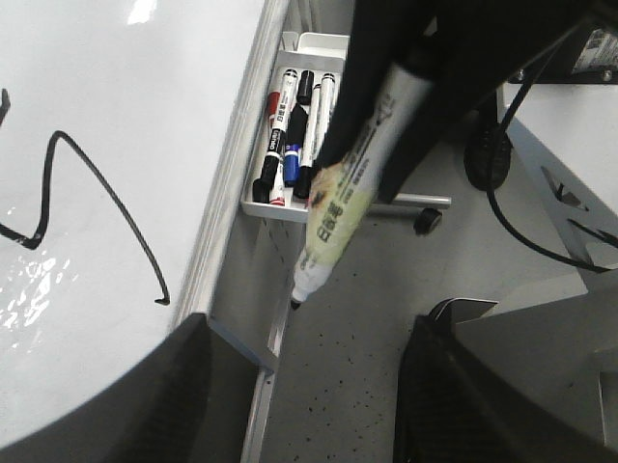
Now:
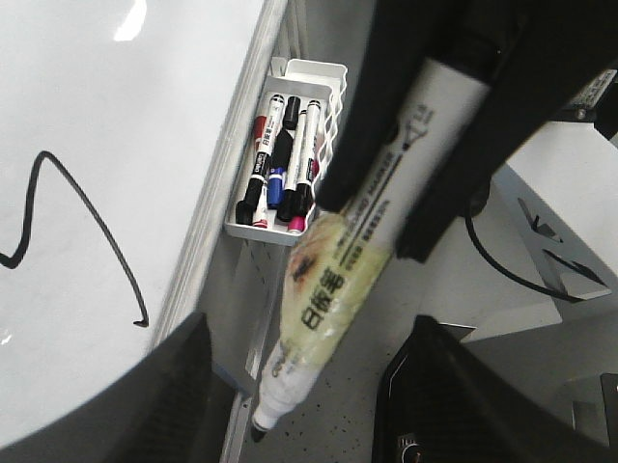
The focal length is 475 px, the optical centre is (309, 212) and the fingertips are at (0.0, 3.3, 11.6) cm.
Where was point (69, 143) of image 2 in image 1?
[82, 122]
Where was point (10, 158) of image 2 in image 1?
[24, 138]
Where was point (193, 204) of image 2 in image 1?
[209, 182]
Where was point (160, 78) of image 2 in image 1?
[172, 57]
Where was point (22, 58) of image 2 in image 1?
[33, 39]
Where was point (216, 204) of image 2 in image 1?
[232, 182]
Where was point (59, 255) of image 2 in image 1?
[78, 234]
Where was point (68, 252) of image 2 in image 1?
[86, 231]
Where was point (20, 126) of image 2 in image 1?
[34, 106]
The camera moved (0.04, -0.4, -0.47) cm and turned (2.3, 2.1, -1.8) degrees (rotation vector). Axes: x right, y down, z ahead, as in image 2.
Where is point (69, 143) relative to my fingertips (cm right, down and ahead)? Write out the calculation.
In image 1: (82, 122)
Lens distortion: small, but the shift is too small to rely on once the turn is undone
Estimated depth: about 25.4 cm
Right of the camera = (x - centre x) * depth / focal length = (69 - 309) * 25.4 / 475 = -12.8 cm
Down from the camera = (y - centre y) * depth / focal length = (143 - 212) * 25.4 / 475 = -3.7 cm
Offset = (right, down, depth) - fingertips = (-12.8, -3.7, 25.4) - (0.0, 3.3, 11.6) = (-12.8, -7.0, 13.8) cm
Between the fingers? no
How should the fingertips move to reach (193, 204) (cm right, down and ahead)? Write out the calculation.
In image 1: (209, 182)
Lens distortion: small
Corrected for the turn = (209, 182) rotated by (-2.3, -2.1, 1.8) degrees = (192, 198)
Disparity in y = 198 - 204 = -6 px, too small to triangulate
Estimated depth: about 29.7 cm
Right of the camera = (x - centre x) * depth / focal length = (193 - 309) * 29.7 / 475 = -7.3 cm
Down from the camera = (y - centre y) * depth / focal length = (204 - 212) * 29.7 / 475 = -0.5 cm
Offset = (right, down, depth) - fingertips = (-7.3, -0.5, 29.7) - (0.0, 3.3, 11.6) = (-7.3, -3.8, 18.1) cm
Between the fingers? no
